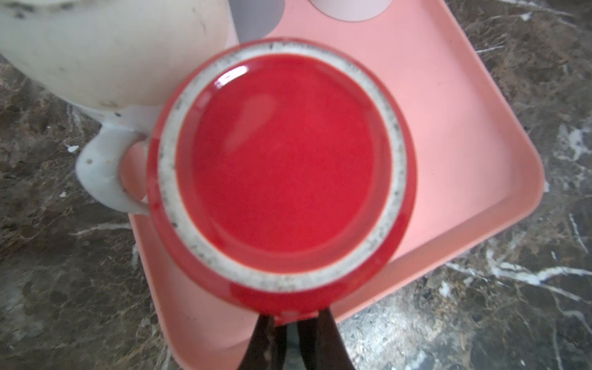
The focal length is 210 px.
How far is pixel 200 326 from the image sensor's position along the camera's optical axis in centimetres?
12.8

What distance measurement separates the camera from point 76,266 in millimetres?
135

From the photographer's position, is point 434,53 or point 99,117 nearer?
point 99,117

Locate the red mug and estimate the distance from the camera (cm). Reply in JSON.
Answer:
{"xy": [281, 167], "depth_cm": 6.2}

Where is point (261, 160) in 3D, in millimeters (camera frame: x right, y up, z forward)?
(-10, 7, 62)

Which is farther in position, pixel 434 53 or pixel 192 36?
pixel 434 53

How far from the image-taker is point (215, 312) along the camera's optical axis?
5.13 inches

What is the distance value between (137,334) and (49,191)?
11.0 cm

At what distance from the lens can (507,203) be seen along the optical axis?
0.489 ft

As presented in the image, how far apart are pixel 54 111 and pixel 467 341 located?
12.89 inches

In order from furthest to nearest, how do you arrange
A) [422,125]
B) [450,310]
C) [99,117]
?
[422,125]
[450,310]
[99,117]

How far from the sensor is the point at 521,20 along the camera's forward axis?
18.5 centimetres

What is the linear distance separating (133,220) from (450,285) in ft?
0.694

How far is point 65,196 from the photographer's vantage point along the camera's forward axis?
14.2cm

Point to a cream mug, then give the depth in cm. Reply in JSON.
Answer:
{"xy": [111, 48], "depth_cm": 6.3}

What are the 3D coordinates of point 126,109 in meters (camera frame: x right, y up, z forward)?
(-0.064, 0.027, 0.080)

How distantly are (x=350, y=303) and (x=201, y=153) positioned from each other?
0.391 ft

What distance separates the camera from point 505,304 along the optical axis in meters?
0.142

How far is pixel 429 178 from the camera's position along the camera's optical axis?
0.500 feet
